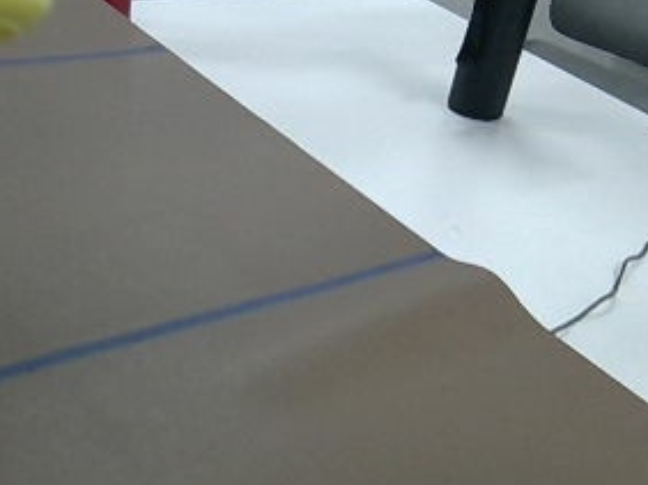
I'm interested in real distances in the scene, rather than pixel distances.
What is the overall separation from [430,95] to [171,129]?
0.542 m

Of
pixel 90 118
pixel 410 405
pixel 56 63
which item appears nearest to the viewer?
pixel 410 405

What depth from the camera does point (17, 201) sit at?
2.445 feet

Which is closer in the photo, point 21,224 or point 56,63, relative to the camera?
point 21,224

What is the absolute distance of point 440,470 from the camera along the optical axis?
0.583 meters

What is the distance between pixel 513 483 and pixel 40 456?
0.255 metres

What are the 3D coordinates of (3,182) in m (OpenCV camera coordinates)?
(-0.232, -0.043, 0.763)

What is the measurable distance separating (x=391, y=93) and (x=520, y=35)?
0.171 m

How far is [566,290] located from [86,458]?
57.9 cm

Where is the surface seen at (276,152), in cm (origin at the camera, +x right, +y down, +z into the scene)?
(-4.0, -7.5, 88.9)

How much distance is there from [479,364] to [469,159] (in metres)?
0.564

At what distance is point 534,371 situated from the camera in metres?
0.684

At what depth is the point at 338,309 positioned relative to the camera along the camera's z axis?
0.703m

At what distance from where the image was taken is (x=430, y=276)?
0.760 meters

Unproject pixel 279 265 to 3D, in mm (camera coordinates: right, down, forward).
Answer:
(-31, 16, 738)

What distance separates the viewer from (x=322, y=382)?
631 mm

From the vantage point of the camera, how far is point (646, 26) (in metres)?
2.500

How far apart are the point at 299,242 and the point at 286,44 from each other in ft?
2.293

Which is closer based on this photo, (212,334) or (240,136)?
(212,334)

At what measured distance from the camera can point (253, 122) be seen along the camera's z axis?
3.071 ft

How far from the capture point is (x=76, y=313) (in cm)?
64.3

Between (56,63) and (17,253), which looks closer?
(17,253)

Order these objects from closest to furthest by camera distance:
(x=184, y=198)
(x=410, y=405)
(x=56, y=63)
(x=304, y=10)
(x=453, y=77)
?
(x=410, y=405), (x=184, y=198), (x=56, y=63), (x=453, y=77), (x=304, y=10)
